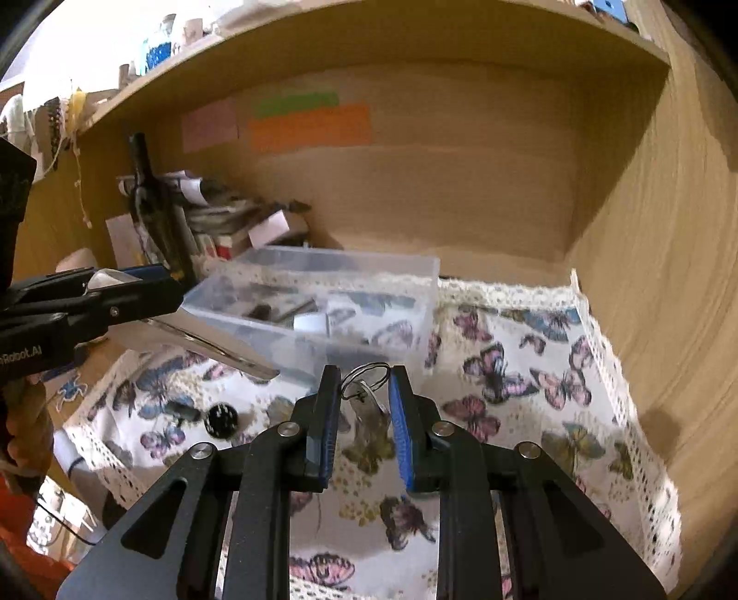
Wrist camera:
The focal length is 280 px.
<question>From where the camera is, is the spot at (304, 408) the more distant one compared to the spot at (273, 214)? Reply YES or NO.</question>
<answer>NO</answer>
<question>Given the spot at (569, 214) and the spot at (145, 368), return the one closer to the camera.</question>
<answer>The spot at (145, 368)</answer>
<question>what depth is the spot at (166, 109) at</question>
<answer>About 314 mm</answer>
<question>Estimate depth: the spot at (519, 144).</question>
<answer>About 307 mm</answer>
